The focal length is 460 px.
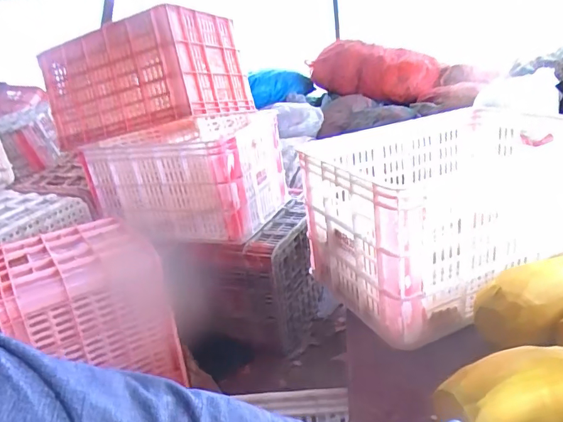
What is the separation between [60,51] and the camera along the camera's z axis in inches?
50.12

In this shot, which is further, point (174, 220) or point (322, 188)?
point (174, 220)

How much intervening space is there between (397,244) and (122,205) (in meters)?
0.93

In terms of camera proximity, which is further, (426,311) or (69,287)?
(69,287)

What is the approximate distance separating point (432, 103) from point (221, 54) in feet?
4.23

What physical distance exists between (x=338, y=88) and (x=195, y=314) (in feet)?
4.99

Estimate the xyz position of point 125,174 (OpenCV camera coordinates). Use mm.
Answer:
(-429, -100, 1295)

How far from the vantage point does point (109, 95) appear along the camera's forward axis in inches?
49.39

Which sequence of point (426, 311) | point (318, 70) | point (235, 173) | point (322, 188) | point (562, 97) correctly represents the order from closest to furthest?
point (426, 311) < point (322, 188) < point (235, 173) < point (562, 97) < point (318, 70)

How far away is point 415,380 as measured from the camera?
1.27m

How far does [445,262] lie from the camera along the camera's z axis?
28.36 inches

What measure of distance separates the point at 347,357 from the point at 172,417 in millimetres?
1114

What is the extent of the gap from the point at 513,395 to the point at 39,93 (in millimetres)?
2450

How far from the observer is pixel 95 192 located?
4.462 feet

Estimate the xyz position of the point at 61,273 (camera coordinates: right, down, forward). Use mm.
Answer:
(-414, 118, 886)

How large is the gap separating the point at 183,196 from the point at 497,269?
816 millimetres

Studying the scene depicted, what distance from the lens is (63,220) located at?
1332mm

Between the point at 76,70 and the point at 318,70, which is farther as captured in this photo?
the point at 318,70

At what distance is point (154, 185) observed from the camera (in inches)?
50.33

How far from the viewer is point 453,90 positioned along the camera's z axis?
7.265 ft

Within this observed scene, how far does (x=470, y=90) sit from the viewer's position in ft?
7.33

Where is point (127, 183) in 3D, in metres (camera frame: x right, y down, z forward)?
(-0.428, -0.078, 1.306)

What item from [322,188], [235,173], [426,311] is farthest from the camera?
[235,173]
